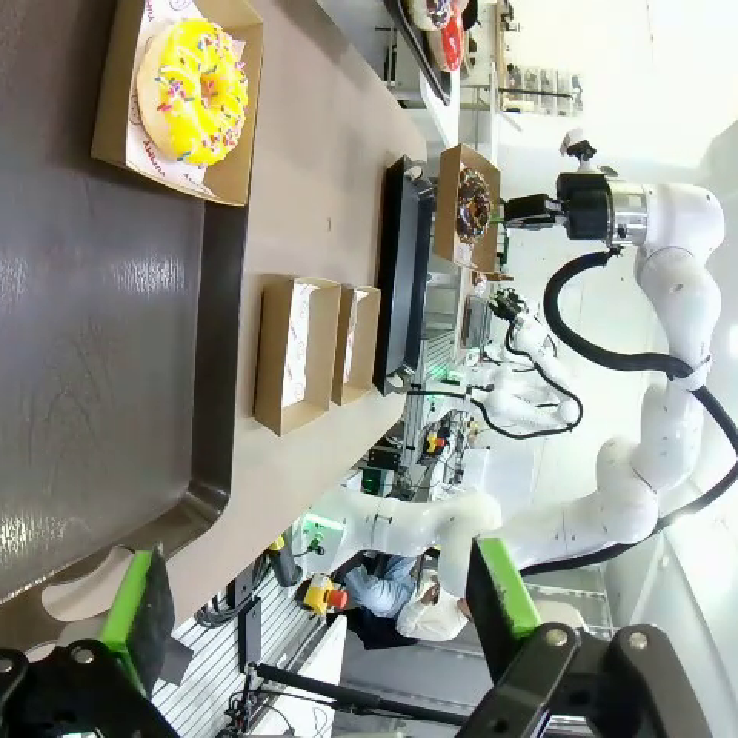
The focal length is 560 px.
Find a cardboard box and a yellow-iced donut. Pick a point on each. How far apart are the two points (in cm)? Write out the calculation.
Cardboard box: at (275, 411), depth ≈ 50.6 cm
Yellow-iced donut: at (191, 83), depth ≈ 27.6 cm
Gap across the image ≈ 19.8 cm
Depth gap = 50.6 - 27.6 = 23.0 cm
Straight-line distance = sqrt(gap across the image^2 + depth gap^2) = sqrt(19.8^2 + 23.0^2) = 30.3 cm
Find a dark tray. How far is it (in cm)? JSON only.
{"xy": [409, 192], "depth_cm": 89.9}
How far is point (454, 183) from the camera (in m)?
0.605
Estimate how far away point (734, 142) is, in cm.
263.5
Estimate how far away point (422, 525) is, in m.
1.061
